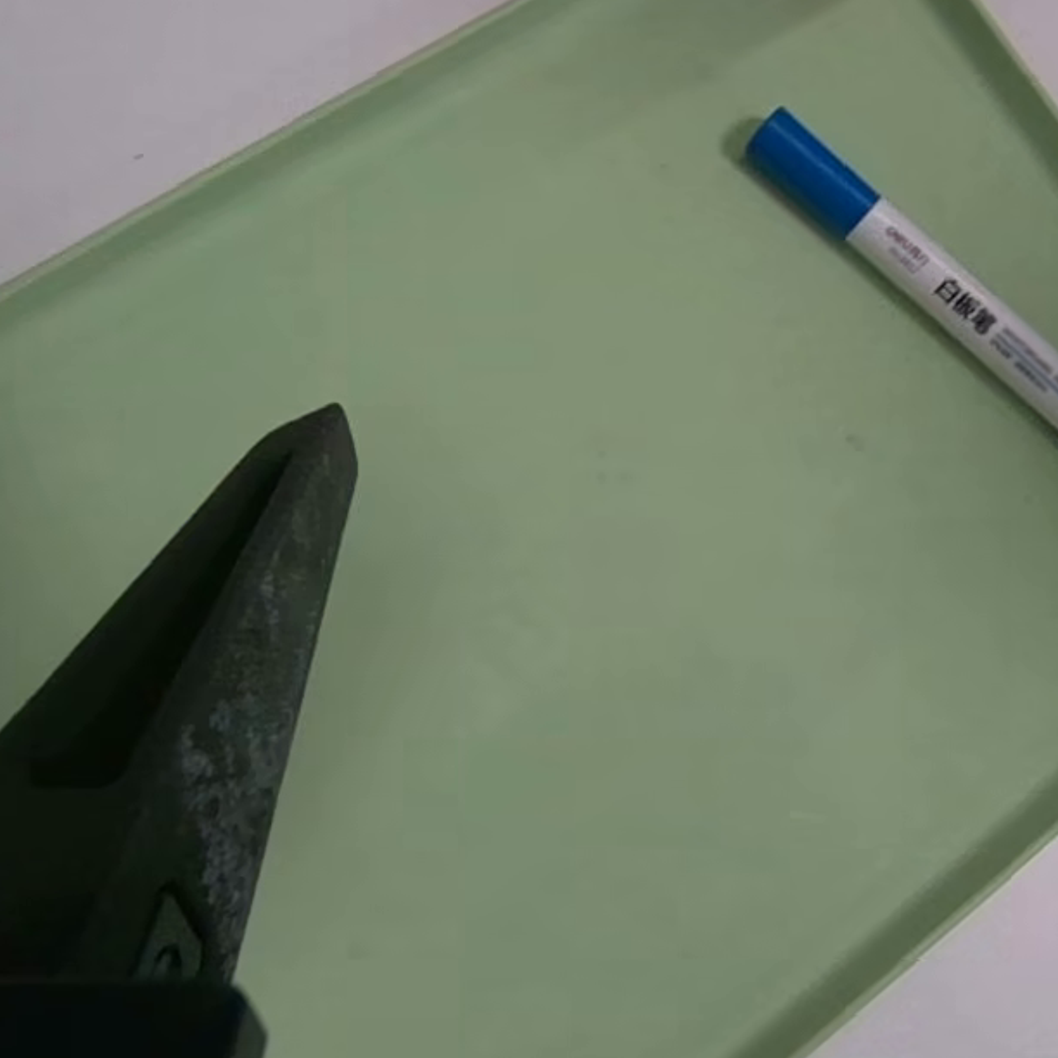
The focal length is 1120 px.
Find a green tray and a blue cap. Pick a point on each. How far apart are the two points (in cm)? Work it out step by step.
Green tray: at (768, 628), depth: about 30.2 cm
Blue cap: at (790, 158), depth: about 30.8 cm
Offset across the image: about 12.9 cm
Depth offset = 30.8 - 30.2 = 0.6 cm
Straight-line distance = sqrt(offset across the image^2 + depth offset^2) = sqrt(12.9^2 + 0.6^2) = 12.9 cm
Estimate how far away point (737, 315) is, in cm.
31.4
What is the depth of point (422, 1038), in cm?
27.2
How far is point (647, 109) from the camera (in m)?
0.319
